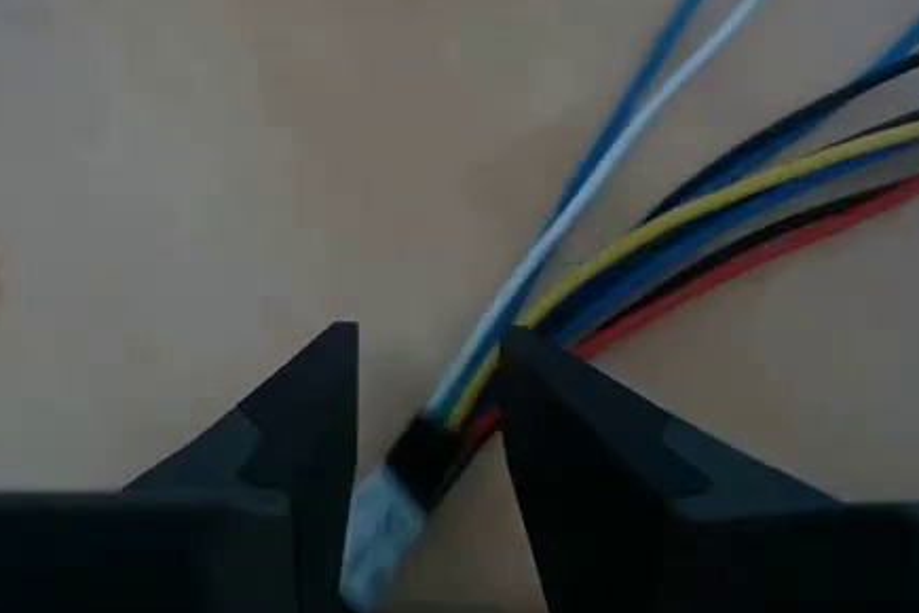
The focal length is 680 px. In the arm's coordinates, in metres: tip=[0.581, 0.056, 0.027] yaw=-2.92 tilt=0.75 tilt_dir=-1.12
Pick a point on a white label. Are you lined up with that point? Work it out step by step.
White label: pixel (385, 529)
Going straight down, the gripper lands at: (437, 362)
Error right in the image ~ -0.009 m
Error up in the image ~ -0.027 m
Image right, in the arm's axes = (cos(yaw), sin(yaw)) = (cos(-2.92), sin(-2.92)) = (-0.976, -0.220)
Image up, in the arm's axes = (-sin(yaw), cos(yaw)) = (0.220, -0.976)
Move = error right * image right + error up * image up = -0.009 * (-0.976, -0.220) + (-0.027) * (0.220, -0.976) = (0.003, 0.028) m
Goal = tip + move = (0.581, 0.056) + (0.003, 0.028) = (0.584, 0.084) m
Length of the move = sqrt(0.003**2 + 0.028**2) = 0.028 m
Lined up (within 0.02 m)? 0.028 >= 0.02, so no
